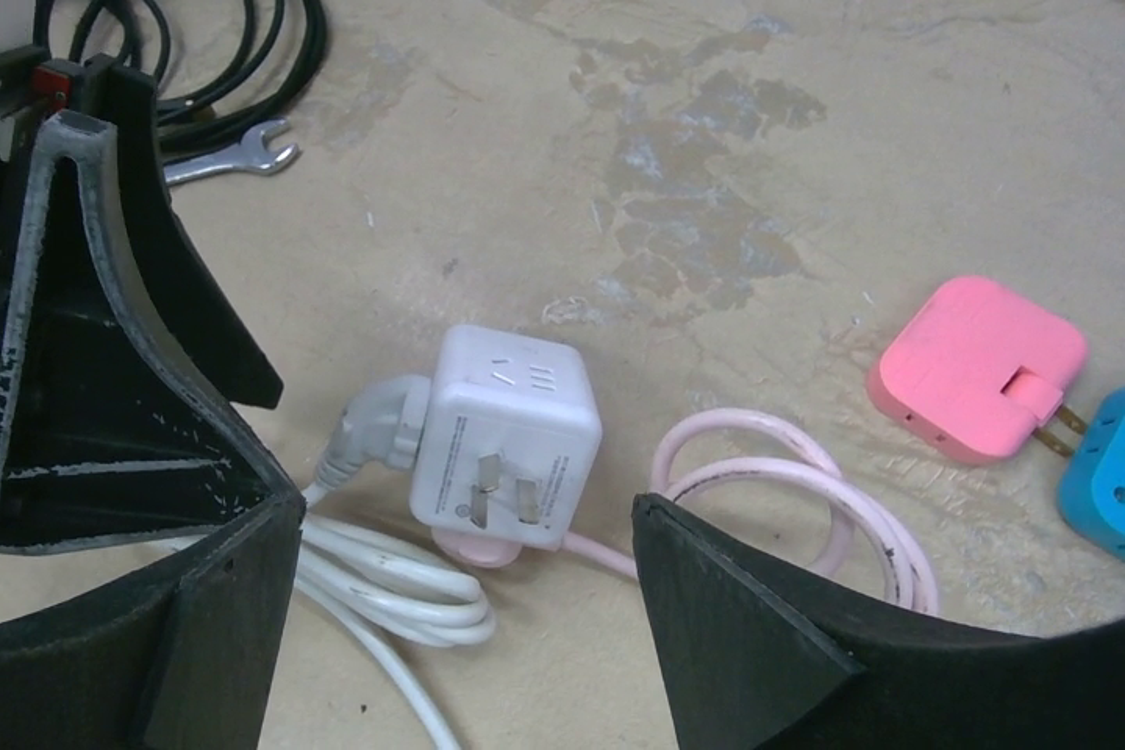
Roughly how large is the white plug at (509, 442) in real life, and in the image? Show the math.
Physical size ≈ 7.3 cm
Endpoints: (490, 540), (530, 337)
Apparent size = √((530 - 490)² + (540 - 337)²) = 207 px
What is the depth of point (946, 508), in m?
0.255
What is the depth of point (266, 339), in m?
0.335
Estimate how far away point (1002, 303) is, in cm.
26.1
